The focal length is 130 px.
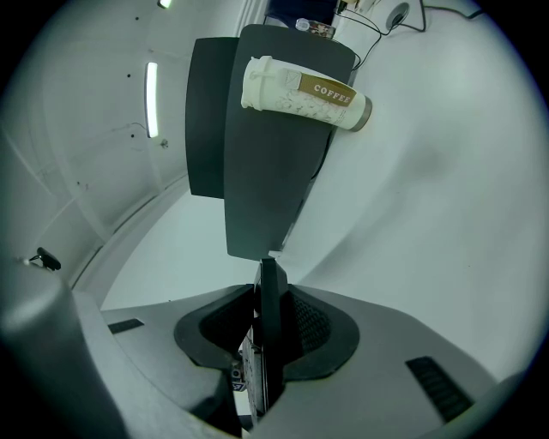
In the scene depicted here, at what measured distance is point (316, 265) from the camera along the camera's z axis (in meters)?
0.251

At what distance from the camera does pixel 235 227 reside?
0.481 metres

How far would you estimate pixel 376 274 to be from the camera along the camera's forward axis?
0.112 meters

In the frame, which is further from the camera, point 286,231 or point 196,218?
point 196,218

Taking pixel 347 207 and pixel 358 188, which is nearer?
pixel 358 188

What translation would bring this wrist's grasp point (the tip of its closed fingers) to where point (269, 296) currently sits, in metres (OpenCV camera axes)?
(0.004, 0.003, -0.021)

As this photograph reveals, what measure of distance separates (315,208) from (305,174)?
0.320 ft

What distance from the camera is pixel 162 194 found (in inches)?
94.10

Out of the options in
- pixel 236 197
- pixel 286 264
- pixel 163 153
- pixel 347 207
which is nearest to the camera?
pixel 347 207

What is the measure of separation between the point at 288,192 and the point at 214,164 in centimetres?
31.4

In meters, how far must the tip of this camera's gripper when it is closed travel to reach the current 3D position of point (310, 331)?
0.055

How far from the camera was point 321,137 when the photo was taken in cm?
26.8

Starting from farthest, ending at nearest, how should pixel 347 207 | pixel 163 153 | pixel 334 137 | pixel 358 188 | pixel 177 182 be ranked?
pixel 177 182 → pixel 163 153 → pixel 334 137 → pixel 347 207 → pixel 358 188

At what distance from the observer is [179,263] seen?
1.241 m

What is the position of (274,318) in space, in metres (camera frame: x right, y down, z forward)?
(0.001, 0.067, 0.074)

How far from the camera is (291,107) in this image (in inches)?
6.32

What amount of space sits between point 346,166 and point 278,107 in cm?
15.2

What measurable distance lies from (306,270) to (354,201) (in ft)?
0.629

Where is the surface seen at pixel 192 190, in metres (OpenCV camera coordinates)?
(-0.364, -0.126, 0.525)

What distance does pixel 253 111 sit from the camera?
23.6 centimetres

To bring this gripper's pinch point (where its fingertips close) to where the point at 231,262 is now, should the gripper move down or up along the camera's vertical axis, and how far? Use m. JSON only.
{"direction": "down", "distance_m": 0.443}

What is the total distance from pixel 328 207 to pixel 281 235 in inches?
10.63

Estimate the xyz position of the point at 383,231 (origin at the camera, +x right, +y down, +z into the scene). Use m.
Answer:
(0.119, 0.013, 0.116)

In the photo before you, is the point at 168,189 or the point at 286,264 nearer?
the point at 286,264

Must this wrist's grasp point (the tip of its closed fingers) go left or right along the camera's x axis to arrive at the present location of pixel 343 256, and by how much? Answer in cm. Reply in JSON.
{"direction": "right", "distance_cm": 11.2}

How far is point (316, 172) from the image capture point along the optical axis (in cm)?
34.1

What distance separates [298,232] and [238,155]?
286mm
